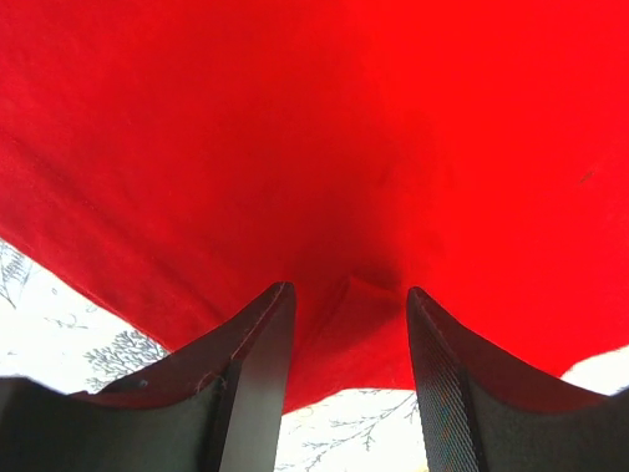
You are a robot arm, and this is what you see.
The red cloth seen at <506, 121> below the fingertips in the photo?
No.
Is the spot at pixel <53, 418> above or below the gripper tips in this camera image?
The spot at pixel <53, 418> appears below the gripper tips in the camera image.
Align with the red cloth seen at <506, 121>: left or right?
To bring the tool in line with the red cloth seen at <506, 121>, nudge it right.
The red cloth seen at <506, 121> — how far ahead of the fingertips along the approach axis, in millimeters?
For the fingertips to be even with the red cloth seen at <506, 121>, the arm must advance 25mm.
